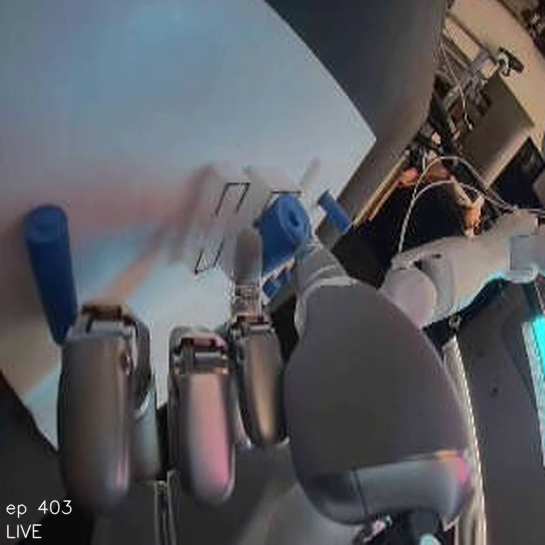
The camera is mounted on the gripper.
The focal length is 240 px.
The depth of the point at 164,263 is 5 inches.
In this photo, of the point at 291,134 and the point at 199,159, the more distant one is the point at 291,134.
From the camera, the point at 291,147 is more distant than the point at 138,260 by 2 inches.
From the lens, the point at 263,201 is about 6 inches away.
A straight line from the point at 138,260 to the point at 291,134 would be 4 inches long.
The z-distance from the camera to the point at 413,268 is 13 inches.
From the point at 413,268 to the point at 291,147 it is 11 inches.
